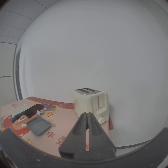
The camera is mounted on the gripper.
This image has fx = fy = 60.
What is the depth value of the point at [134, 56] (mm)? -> Roughly 307 mm.
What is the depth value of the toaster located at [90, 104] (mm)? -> Roughly 211 mm.
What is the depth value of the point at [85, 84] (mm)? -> Roughly 464 mm.
